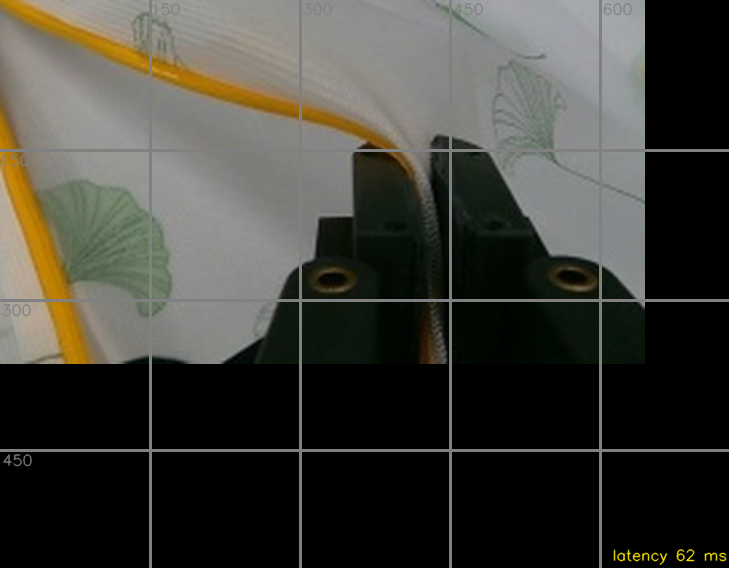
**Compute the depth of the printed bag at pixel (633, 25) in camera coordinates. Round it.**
The distance from the camera to the printed bag at pixel (633, 25) comes out to 27 centimetres.

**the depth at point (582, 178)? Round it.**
Point (582, 178) has a depth from the camera of 23 centimetres.

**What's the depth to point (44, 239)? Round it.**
From where the picture was taken, point (44, 239) is about 18 centimetres away.

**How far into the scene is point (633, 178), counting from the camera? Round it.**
The distance from the camera to point (633, 178) comes out to 23 centimetres.

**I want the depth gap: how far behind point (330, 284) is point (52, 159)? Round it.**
From the camera, point (52, 159) is more distant than point (330, 284) by 12 centimetres.

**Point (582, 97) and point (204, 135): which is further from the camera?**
Of point (582, 97) and point (204, 135), the camera is farther from point (582, 97).

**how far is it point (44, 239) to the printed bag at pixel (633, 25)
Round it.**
Taking depth into account, point (44, 239) and the printed bag at pixel (633, 25) are 27 centimetres apart.

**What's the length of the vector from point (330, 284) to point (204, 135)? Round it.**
As the crow flies, point (330, 284) to point (204, 135) is 14 centimetres.

